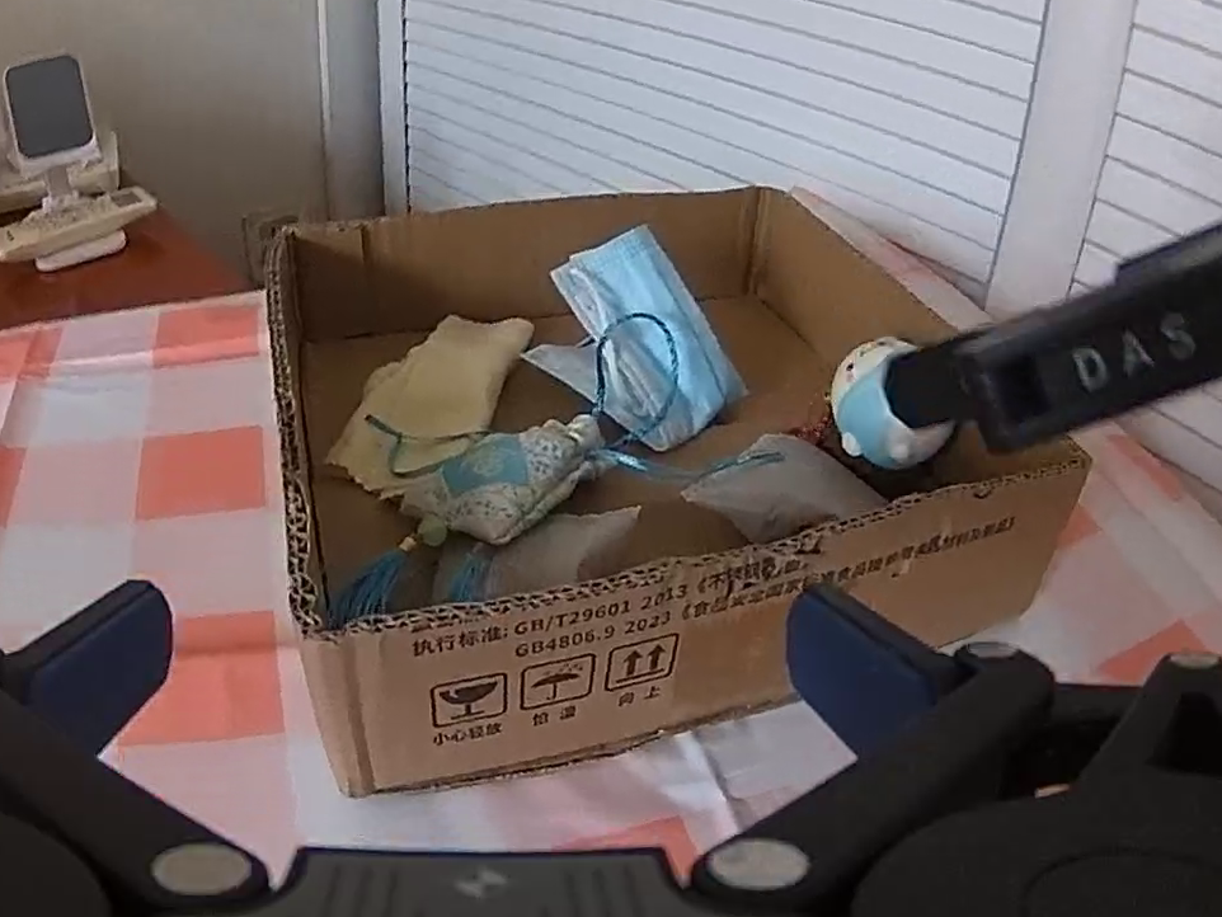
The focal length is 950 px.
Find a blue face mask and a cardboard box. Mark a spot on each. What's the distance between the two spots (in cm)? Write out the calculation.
Blue face mask: at (651, 328), depth ≈ 37.6 cm
Cardboard box: at (695, 658), depth ≈ 25.4 cm
Gap in the image plane ≈ 9.8 cm
Depth gap = 37.6 - 25.4 = 12.2 cm
Distance = sqrt(gap in the image plane^2 + depth gap^2) = sqrt(9.8^2 + 12.2^2) = 15.6 cm
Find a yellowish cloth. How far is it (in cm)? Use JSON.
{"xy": [441, 379], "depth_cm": 38.6}
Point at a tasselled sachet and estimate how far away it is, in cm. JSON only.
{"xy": [511, 487], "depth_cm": 30.9}
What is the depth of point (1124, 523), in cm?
33.8
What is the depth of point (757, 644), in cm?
25.8
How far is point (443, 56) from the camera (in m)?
0.961
